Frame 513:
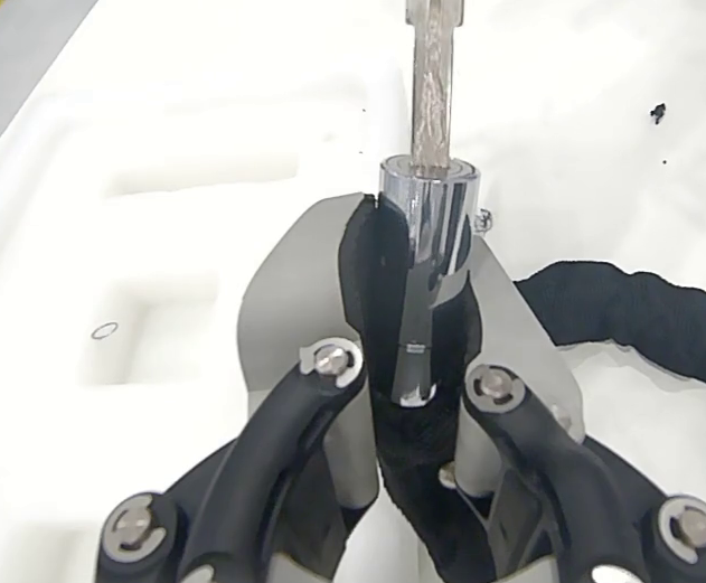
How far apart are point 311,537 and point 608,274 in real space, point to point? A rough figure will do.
approx. 17cm

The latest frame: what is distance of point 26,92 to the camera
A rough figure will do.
approx. 164cm

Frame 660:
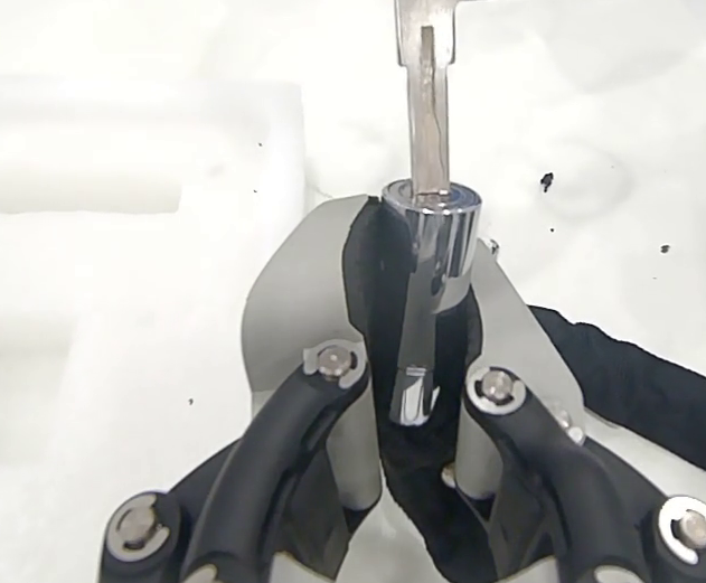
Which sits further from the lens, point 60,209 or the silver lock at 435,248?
point 60,209

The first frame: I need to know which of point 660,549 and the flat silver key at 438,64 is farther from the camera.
the flat silver key at 438,64

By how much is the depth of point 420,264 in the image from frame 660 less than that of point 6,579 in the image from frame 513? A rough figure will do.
8cm

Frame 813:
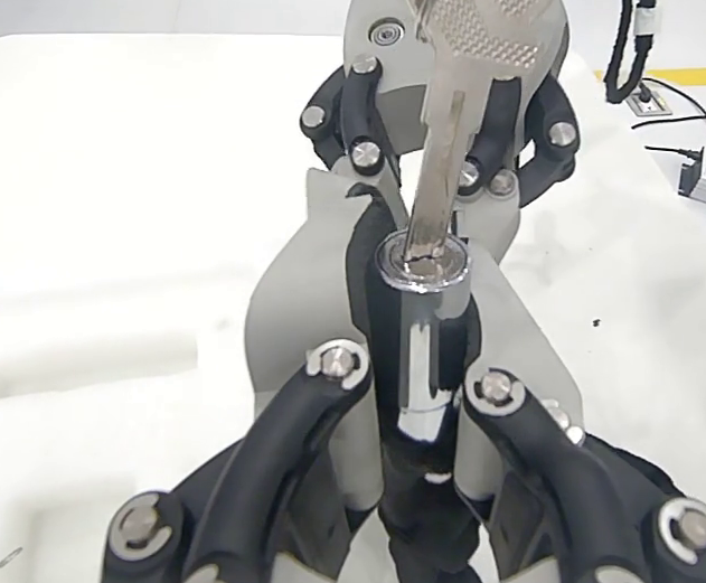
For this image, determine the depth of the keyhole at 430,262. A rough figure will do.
approx. 10cm

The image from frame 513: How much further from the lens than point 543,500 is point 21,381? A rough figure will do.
approx. 15cm

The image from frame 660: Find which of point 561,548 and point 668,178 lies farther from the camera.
point 668,178

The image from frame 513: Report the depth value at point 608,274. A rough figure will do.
approx. 20cm

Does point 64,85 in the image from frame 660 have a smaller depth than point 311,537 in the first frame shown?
no

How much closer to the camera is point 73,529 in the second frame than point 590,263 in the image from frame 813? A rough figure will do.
21cm

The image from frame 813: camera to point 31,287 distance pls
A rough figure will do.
approx. 30cm

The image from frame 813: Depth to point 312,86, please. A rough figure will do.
approx. 48cm

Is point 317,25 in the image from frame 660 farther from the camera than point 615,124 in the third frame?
no

